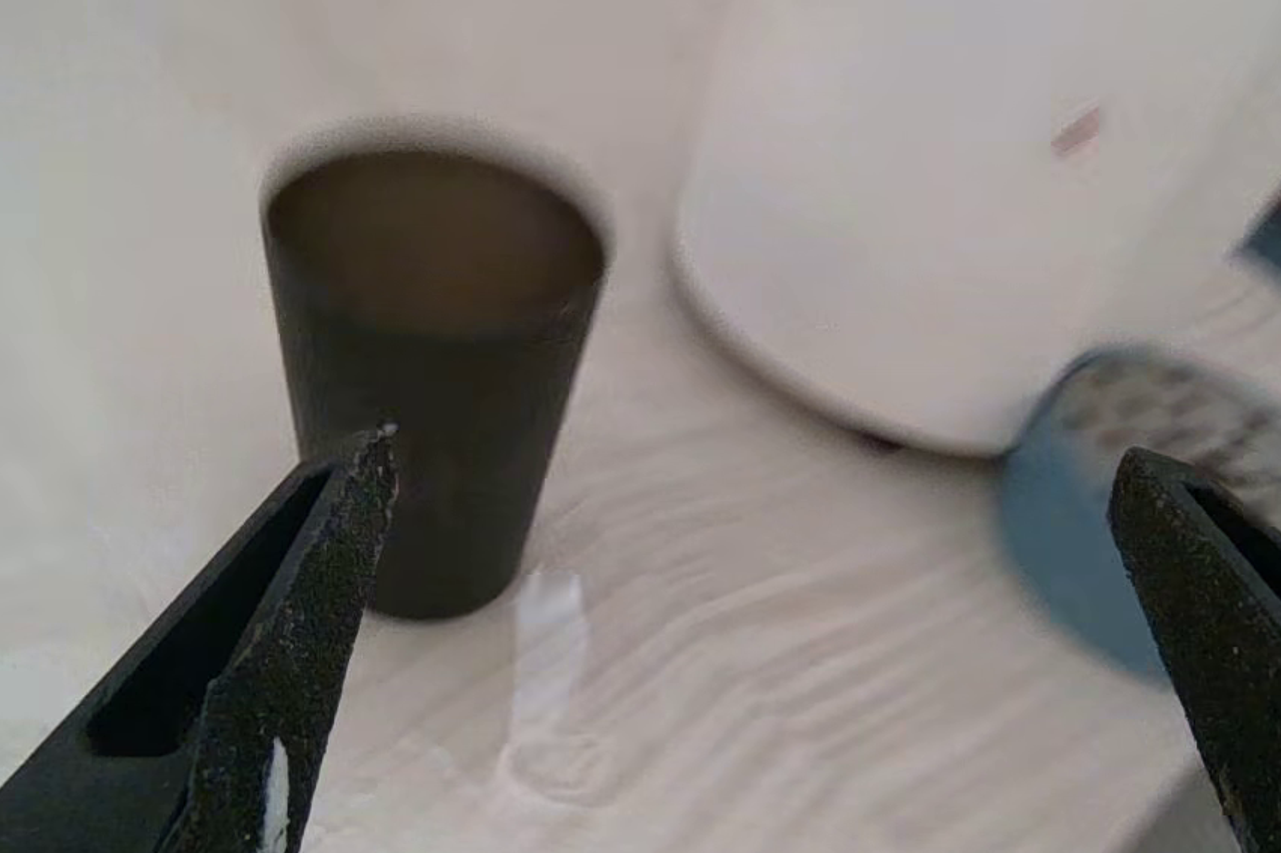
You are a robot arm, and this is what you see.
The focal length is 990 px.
Give a pixel on the cup, and its distance along the optical axis in cm.
(x=432, y=370), 21.2 centimeters
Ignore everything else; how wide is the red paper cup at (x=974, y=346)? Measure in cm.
I can't answer that: there isn't a red paper cup in the photo.
